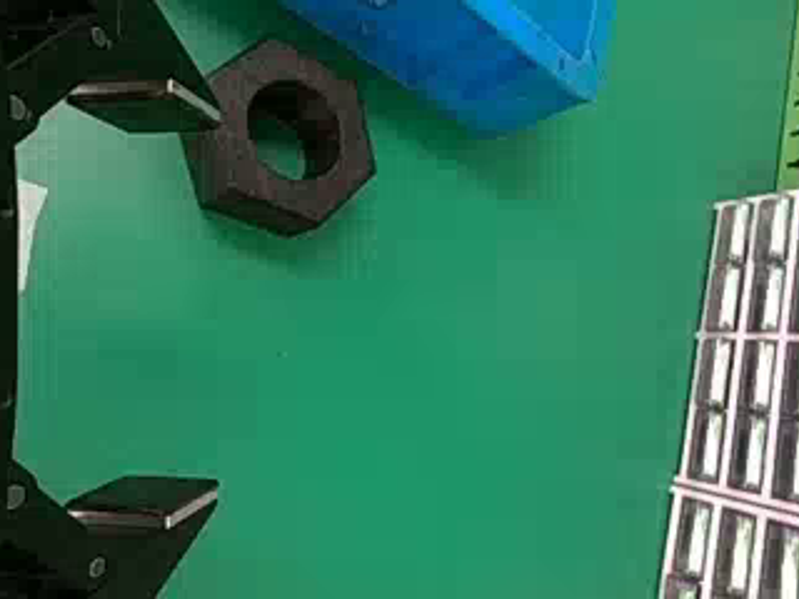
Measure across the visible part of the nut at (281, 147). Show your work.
True span ≈ 9.2 cm
Edges: (247, 221), (320, 63)
Span in the image = sqrt((320 - 247)^2 + (221 - 63)^2) = 174 px
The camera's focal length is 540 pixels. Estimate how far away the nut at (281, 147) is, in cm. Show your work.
Depth = focal length * true span / span in the image = 540 * 9.2 / 174 = 28.6 cm
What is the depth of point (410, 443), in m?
0.369
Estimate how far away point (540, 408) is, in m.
0.452
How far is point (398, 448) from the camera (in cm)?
36.3
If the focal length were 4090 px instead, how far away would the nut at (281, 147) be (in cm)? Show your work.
Depth = focal length * true span / span in the image = 4090 * 9.2 / 174 = 216.3 cm
